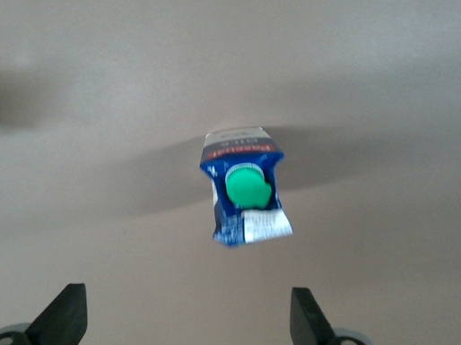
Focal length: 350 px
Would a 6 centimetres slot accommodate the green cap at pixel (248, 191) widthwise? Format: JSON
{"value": true}

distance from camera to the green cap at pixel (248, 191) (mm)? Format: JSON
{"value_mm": 275}

